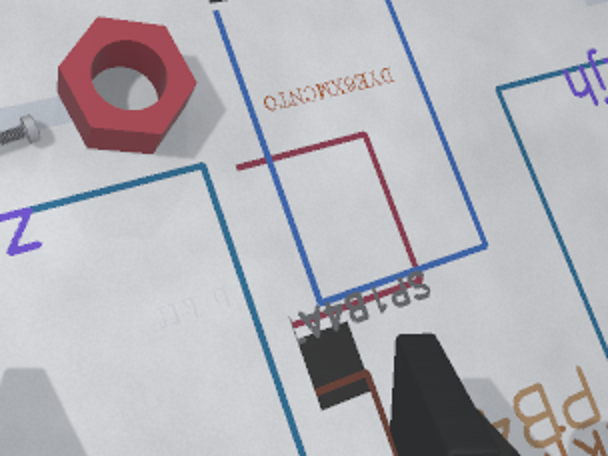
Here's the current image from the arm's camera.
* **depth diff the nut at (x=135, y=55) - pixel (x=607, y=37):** -7.3 centimetres
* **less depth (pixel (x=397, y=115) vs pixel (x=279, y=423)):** Pixel (x=279, y=423)
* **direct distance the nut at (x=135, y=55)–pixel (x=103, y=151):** 2.9 centimetres
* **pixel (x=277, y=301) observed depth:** 21.4 centimetres
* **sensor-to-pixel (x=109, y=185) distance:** 20.5 centimetres
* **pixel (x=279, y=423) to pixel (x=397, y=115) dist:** 10.4 centimetres
